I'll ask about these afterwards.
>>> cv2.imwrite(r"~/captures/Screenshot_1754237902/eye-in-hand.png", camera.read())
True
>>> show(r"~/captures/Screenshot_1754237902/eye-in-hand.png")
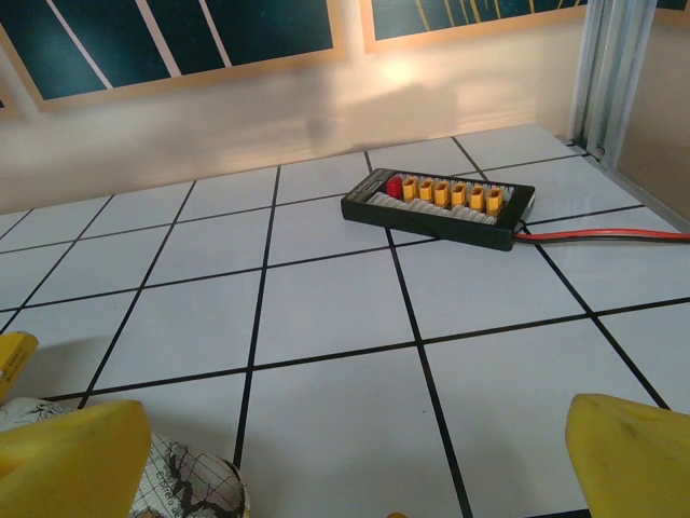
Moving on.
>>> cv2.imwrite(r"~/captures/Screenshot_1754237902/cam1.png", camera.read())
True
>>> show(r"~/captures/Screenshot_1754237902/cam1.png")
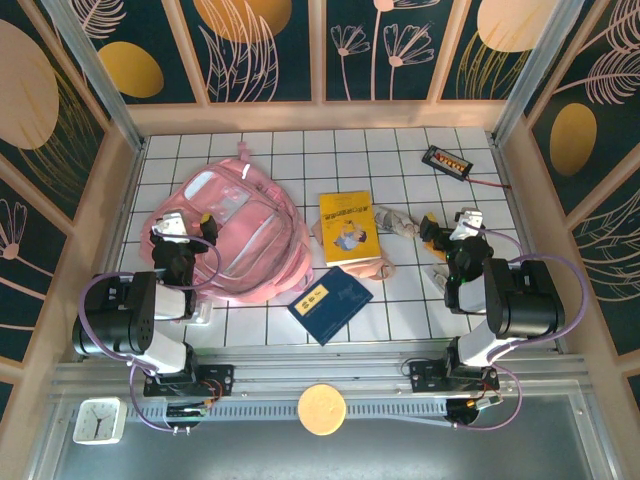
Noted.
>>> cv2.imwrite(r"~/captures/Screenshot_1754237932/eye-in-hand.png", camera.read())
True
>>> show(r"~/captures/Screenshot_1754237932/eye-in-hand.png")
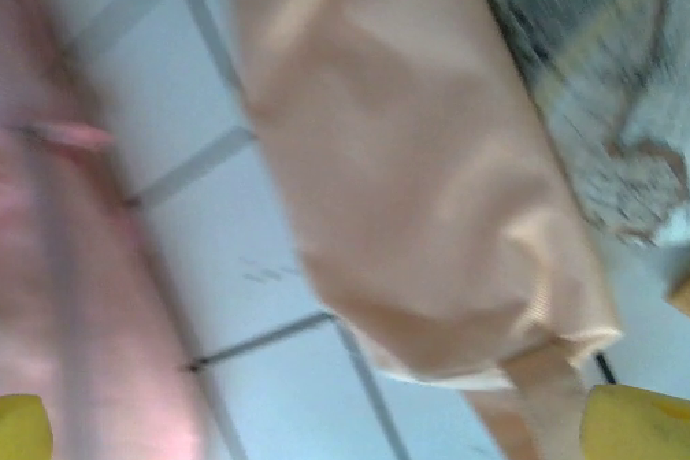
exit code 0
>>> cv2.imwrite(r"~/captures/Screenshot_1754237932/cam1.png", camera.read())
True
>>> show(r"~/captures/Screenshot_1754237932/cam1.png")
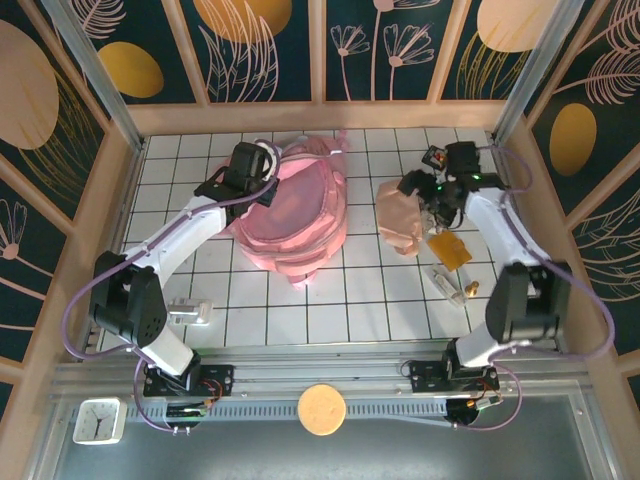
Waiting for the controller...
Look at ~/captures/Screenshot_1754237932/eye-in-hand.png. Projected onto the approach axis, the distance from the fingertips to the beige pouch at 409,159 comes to 0.134 m.
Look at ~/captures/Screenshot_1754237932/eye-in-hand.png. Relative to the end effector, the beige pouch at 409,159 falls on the right.
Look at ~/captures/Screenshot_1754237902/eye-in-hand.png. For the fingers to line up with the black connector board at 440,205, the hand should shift 0.072 m right.
